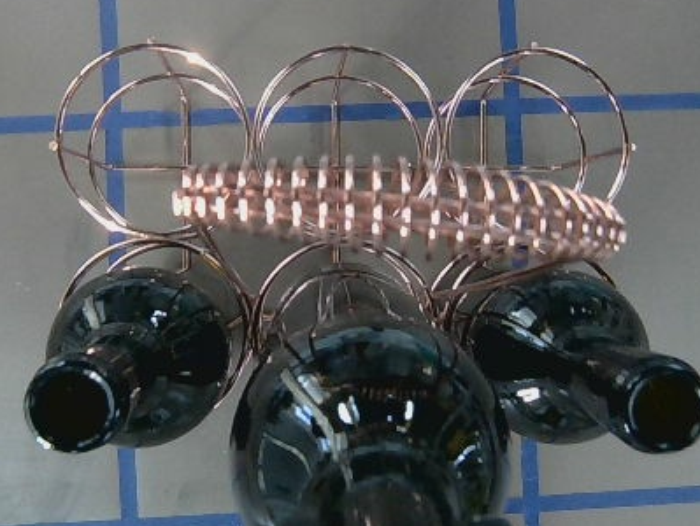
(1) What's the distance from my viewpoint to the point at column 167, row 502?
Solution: About 47cm
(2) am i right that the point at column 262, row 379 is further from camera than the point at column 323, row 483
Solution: Yes
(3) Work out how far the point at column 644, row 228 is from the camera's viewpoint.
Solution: About 49cm
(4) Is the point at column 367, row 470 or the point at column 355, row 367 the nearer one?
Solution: The point at column 367, row 470
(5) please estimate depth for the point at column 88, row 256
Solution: About 47cm
